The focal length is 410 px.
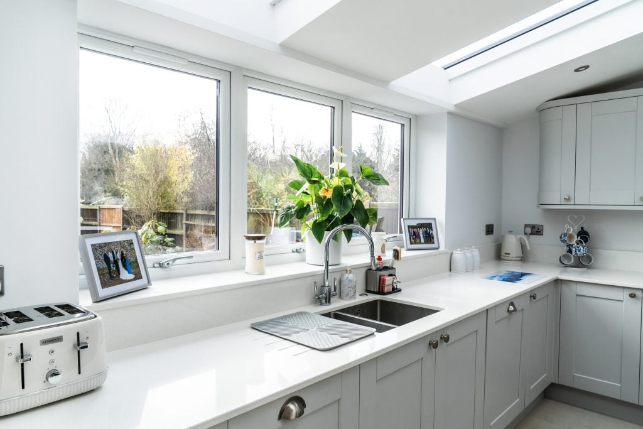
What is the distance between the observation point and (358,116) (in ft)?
9.11

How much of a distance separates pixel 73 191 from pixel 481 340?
194 centimetres

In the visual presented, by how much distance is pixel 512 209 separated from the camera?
12.2 feet

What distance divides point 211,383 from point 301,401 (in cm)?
26

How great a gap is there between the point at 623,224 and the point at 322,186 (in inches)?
99.0

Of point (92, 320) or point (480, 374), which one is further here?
point (480, 374)

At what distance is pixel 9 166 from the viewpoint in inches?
45.3

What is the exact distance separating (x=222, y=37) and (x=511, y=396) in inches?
97.0

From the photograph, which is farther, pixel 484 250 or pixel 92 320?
pixel 484 250

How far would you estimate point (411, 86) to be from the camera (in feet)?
8.64

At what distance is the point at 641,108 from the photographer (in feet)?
9.12

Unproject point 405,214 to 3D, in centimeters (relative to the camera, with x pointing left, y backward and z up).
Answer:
(-66, -319, 0)

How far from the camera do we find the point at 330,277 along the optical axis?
6.86 feet

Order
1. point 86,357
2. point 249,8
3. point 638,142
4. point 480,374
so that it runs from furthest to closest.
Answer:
point 638,142 > point 480,374 > point 249,8 > point 86,357

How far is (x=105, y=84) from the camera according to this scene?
163 centimetres

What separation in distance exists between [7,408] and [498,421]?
2.28 metres

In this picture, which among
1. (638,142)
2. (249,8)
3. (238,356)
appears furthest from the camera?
(638,142)

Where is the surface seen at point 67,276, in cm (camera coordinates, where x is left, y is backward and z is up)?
(79, -127, -19)

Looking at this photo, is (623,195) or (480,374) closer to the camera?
(480,374)

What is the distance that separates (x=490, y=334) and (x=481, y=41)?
1.83m

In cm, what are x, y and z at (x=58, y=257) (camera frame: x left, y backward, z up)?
(80, -125, -13)

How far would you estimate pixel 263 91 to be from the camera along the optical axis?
2197 millimetres

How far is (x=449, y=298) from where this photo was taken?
7.25ft
